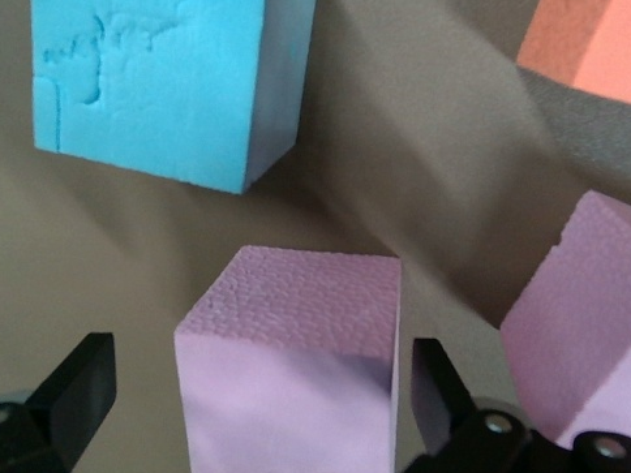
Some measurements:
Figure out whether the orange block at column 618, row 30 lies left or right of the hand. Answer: right
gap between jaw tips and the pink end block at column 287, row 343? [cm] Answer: 3.9 cm
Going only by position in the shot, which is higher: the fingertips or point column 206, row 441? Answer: the fingertips
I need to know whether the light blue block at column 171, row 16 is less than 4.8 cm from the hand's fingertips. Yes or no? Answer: no
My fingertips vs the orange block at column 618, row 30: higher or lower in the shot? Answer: lower
